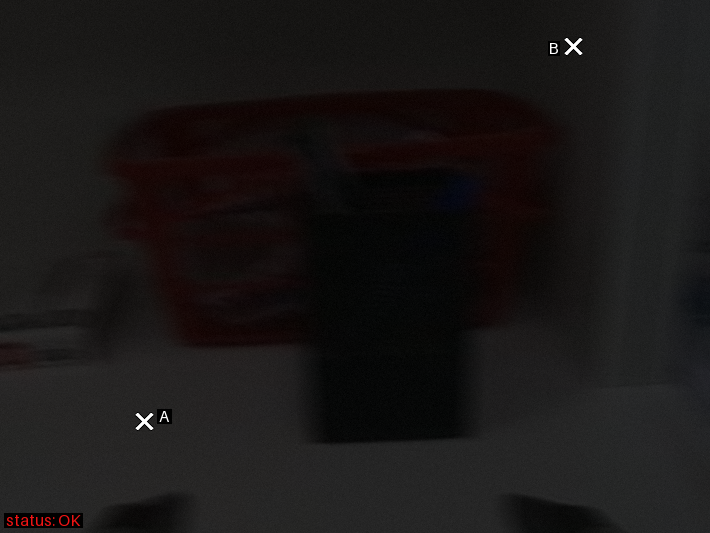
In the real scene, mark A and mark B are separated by 290 mm, point to point.
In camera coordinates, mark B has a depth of 432 mm.
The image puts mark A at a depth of 401 mm.
